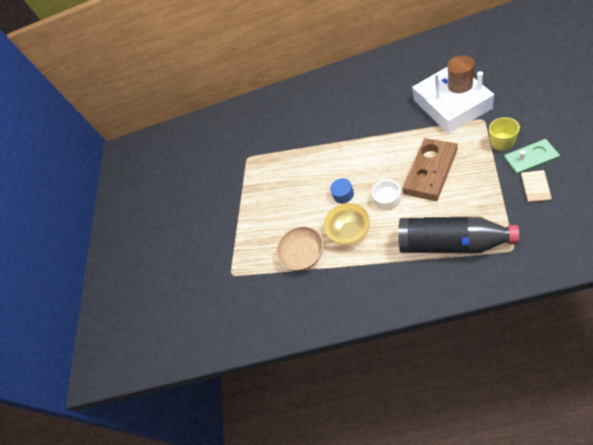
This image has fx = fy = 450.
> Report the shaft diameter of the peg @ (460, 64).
5 cm.
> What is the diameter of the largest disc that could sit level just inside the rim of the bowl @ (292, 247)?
9 cm.
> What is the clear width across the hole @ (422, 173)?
2 cm.
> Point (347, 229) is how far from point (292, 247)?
11 cm.
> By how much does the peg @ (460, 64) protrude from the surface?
5 cm.
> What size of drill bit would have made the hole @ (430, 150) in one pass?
3 cm.
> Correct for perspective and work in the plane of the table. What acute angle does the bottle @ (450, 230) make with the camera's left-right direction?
9°.
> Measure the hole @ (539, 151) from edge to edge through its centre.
2 cm.
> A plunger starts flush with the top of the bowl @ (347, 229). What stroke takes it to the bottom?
3 cm.
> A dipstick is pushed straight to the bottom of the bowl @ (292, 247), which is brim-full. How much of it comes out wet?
2 cm.
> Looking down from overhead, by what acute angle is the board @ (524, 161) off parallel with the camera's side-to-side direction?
15°.
